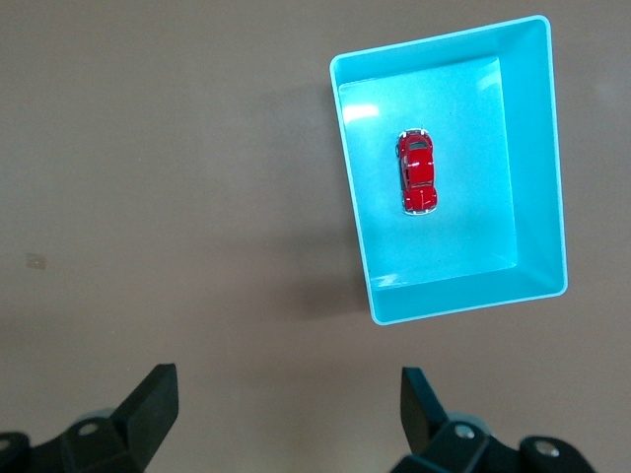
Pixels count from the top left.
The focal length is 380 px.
Along the viewing direction, how far away is pixel 379,345? Tell me briefly. Looks like 58.2 centimetres.
What distance separates pixel 312,406 from the camera? Tell me briefly. Roughly 60.2 centimetres from the viewpoint.
Distance of pixel 19,78 relative to pixel 21,209? Tell me briefly. My estimate is 18.2 centimetres.
Now determine: pixel 26,360 or pixel 550,62, which is farther from the camera? Tell me briefly. Pixel 26,360 is deeper.
Report the point-to-point distance between pixel 246,223 and pixel 312,406. Tell me briefly. That's roughly 30.7 centimetres.
